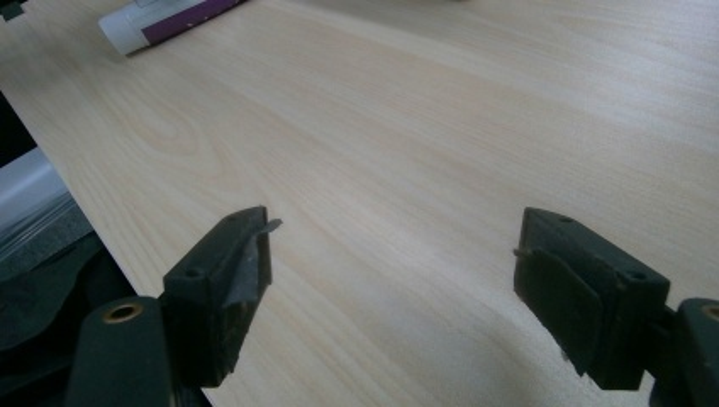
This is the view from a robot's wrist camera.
**Can you tell how far the tube seen at <170, 17> is from the camera?**
10.9 in

**At what distance from the camera does the spot at <434, 77> appear?**
8.0 in

**From the camera, how far is the spot at <94, 139>?**
9.2 in

**Which one is deeper in the image, the spot at <128, 95> or the spot at <601, 90>?**
the spot at <128, 95>

**Does the camera see the spot at <299, 90> at a greater distance than the spot at <697, 199>?**
yes

